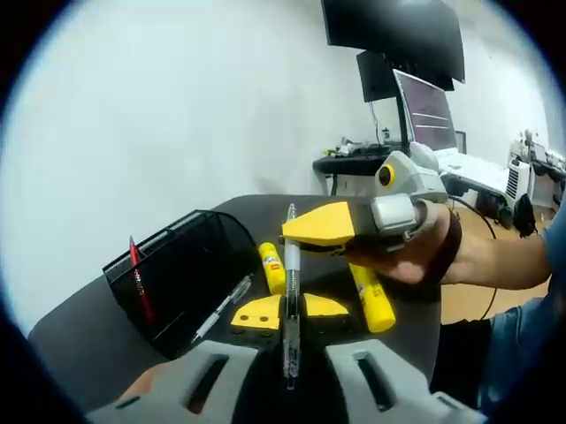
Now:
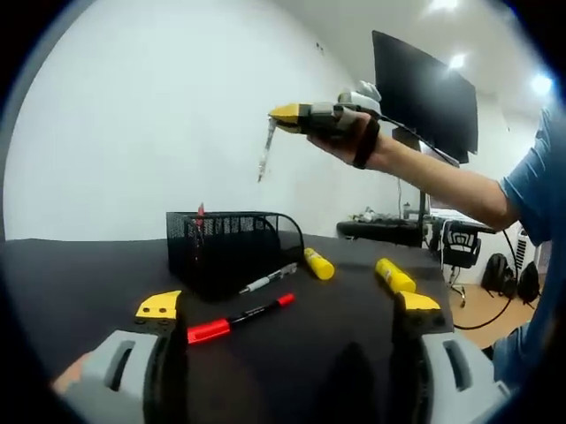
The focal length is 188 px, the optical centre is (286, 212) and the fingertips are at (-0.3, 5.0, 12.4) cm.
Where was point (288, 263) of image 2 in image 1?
[240, 280]
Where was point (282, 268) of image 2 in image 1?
[233, 291]
